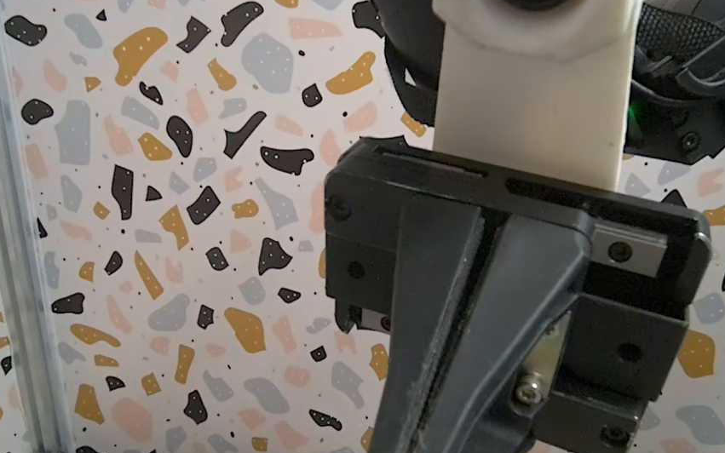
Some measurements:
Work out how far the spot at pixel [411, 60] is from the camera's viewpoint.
22.2cm
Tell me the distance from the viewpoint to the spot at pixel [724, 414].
59.0cm
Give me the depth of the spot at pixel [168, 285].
69.3cm
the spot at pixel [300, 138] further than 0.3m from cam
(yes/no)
Yes
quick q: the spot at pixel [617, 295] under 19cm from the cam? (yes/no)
Yes
